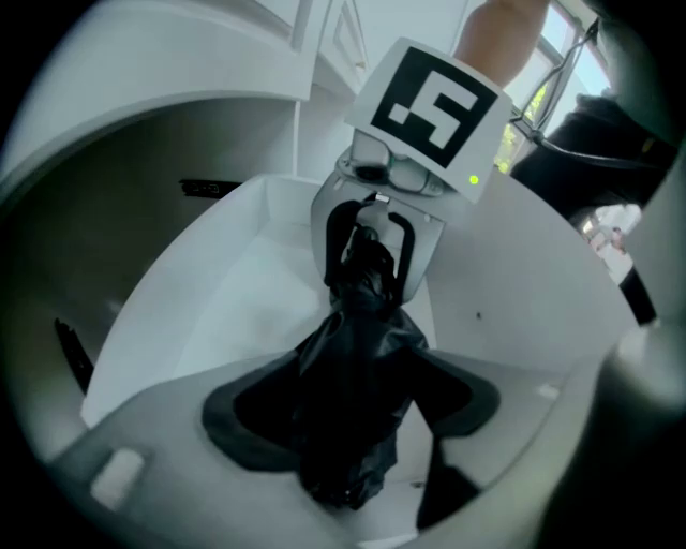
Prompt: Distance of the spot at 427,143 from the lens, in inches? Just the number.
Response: 3

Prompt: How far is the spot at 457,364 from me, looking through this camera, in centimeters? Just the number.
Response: 8

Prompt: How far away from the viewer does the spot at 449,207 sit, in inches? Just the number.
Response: 4

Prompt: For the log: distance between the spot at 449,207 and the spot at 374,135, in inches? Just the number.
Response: 3

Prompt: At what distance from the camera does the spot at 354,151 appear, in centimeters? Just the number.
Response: 9

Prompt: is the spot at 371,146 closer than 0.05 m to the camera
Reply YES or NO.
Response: NO

